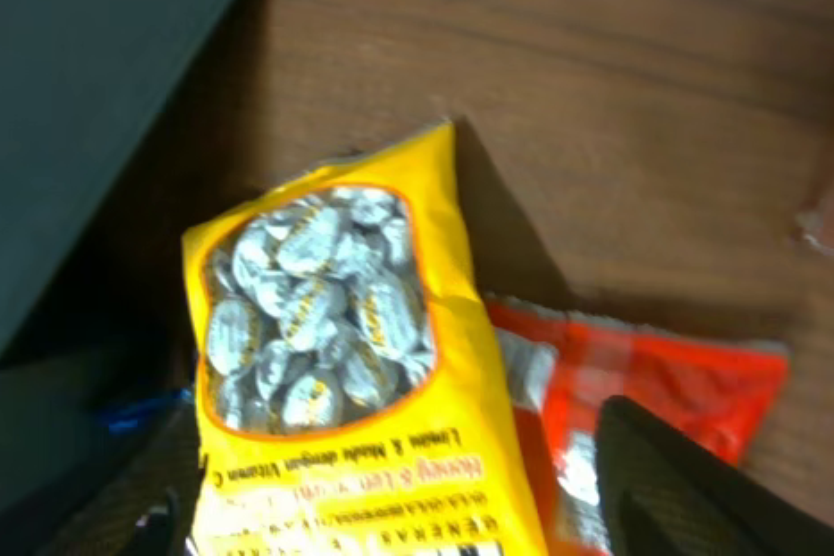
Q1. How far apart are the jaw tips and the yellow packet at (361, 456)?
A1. around 90 millimeters

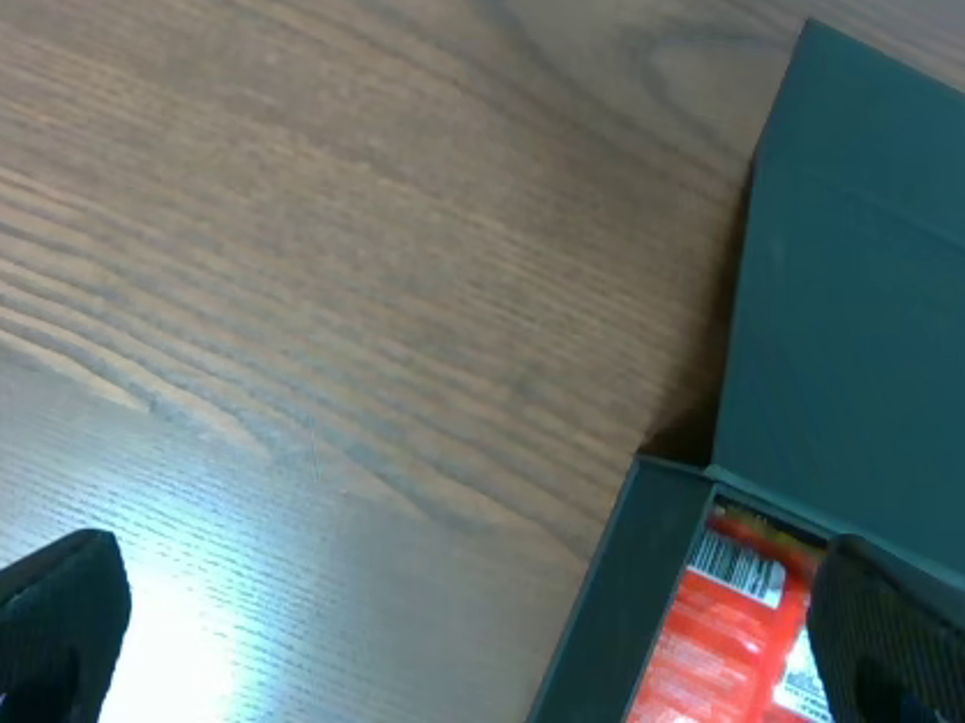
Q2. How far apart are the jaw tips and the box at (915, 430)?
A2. around 295 millimeters

